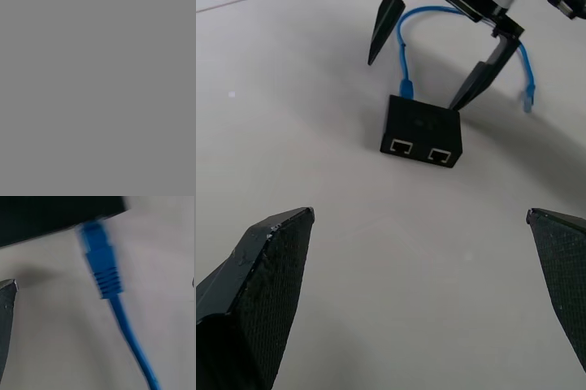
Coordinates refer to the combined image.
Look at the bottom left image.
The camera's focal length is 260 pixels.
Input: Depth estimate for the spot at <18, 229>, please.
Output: 9.1 centimeters
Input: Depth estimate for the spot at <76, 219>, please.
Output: 9.4 centimeters
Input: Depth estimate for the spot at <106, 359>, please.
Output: 11.5 centimeters
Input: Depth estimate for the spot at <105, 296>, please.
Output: 10.2 centimeters
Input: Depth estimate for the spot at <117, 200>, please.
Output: 9.7 centimeters
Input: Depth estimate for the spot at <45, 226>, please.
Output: 9.2 centimeters
